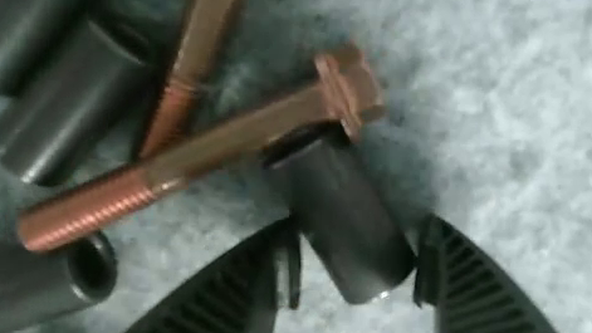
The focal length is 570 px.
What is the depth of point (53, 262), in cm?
11.2
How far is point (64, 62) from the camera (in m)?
0.104
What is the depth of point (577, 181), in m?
0.119
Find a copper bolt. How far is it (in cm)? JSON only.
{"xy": [345, 94], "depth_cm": 10.5}
